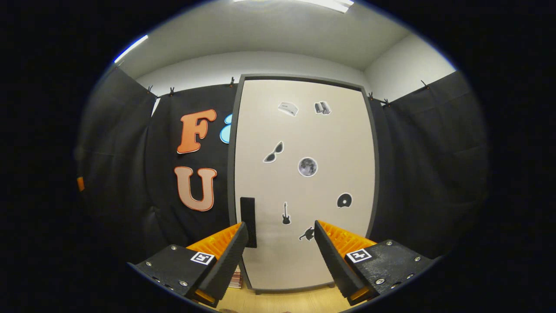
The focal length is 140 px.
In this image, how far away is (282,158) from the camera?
1.036ft

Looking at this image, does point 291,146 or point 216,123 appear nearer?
point 291,146

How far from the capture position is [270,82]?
13.19 inches

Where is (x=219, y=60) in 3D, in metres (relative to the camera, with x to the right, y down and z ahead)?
(-0.799, -1.521, 1.282)

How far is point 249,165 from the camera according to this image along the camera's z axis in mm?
309

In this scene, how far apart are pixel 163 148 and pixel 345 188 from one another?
119.8cm

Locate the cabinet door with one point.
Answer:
(304, 174)

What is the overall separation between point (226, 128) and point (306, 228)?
2.702 feet

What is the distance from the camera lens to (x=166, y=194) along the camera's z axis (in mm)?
705

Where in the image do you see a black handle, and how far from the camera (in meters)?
[248,221], 0.273 meters

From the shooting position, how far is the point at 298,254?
0.297m

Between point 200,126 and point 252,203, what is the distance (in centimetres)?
88.3

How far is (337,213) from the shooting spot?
0.309 metres

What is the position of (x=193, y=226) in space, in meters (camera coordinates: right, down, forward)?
(-0.605, 0.536, 0.750)

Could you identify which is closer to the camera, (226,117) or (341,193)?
(341,193)

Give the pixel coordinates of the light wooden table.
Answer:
(282, 301)

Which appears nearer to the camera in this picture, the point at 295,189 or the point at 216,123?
the point at 295,189

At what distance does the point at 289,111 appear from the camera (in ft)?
1.074

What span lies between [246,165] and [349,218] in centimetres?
30.8

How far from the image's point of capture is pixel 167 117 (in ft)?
2.908
